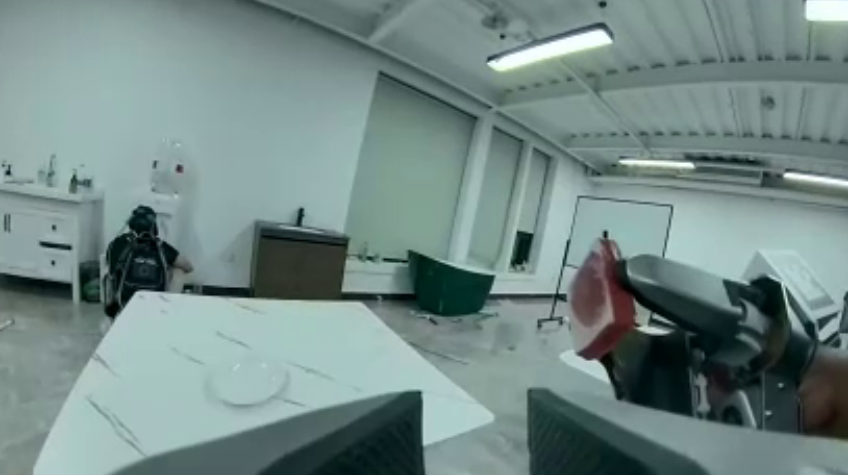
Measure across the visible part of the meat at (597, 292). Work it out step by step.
Actual size ≈ 6.7 cm
Edges: (588, 252), (610, 350)
Size in the image = √((610 - 588)² + (350 - 252)²) = 100 px
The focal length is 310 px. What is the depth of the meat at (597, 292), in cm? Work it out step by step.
Depth = focal length · actual size / size in the image = 310 · 6.7 / 100 = 20.8 cm
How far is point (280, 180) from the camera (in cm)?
273.9
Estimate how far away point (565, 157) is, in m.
5.14
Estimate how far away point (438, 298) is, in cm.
352.5
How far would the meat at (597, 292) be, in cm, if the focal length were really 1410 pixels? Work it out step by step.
Depth = focal length · actual size / size in the image = 1410 · 6.7 / 100 = 94.5 cm
